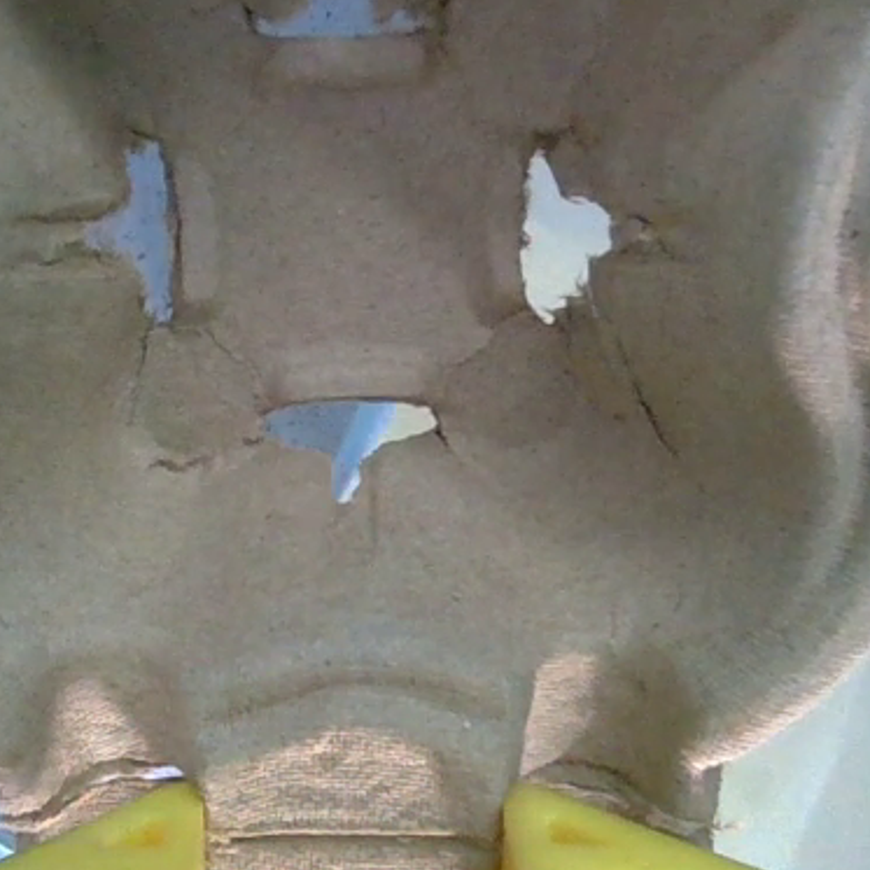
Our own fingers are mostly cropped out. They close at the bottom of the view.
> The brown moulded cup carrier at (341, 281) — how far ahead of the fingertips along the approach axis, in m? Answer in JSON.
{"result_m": 0.041}
